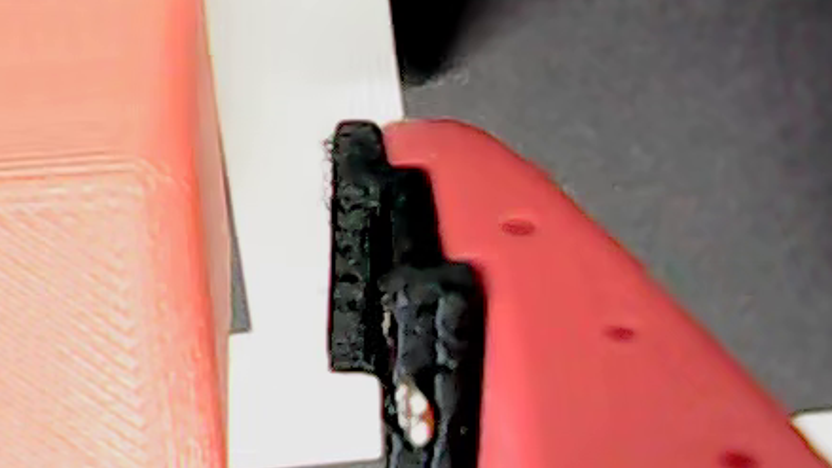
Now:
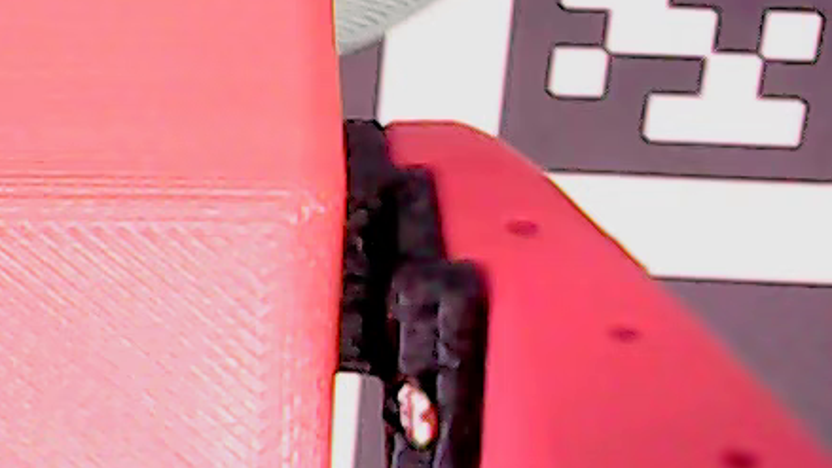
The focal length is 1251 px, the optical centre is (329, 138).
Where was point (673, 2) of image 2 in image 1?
out of view
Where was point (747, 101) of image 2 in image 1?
out of view
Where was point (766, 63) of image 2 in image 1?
out of view
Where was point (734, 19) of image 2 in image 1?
out of view
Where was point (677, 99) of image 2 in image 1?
out of view
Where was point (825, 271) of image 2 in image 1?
out of view
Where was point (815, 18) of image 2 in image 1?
out of view
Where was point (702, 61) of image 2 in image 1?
out of view
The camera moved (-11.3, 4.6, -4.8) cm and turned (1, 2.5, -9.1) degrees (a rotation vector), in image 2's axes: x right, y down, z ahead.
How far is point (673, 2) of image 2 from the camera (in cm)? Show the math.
Same point in image 1: out of view, so can't triangulate
Depth by eye: about 11.2 cm
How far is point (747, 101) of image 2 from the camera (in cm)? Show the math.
Same point in image 1: out of view, so can't triangulate
Depth by eye: about 11.6 cm
